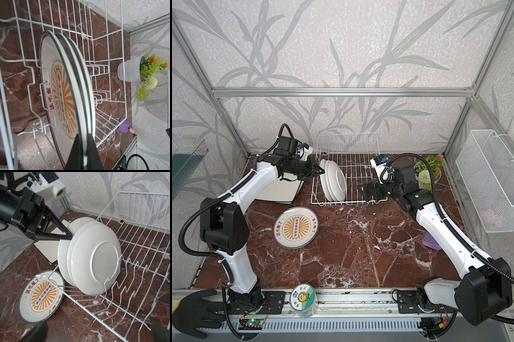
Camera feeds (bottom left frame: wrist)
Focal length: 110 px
| sideways move to the end plate at column 62, row 258 | left: 0.090 m |
